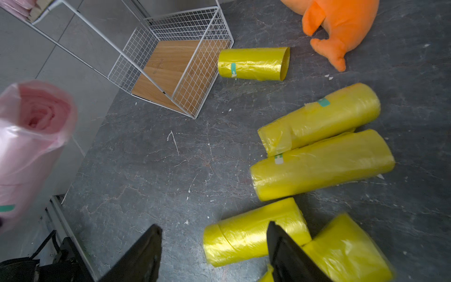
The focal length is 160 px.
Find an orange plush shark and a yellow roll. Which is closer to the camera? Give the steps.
Orange plush shark: at (345, 18), depth ≈ 22.4 cm
Yellow roll: at (350, 107), depth ≈ 18.6 cm
Depths: 18.6 < 22.4
Closer: yellow roll
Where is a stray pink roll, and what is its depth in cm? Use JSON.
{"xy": [38, 109], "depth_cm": 11.0}
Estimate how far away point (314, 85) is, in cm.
26.0
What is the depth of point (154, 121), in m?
0.42
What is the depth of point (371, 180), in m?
0.19
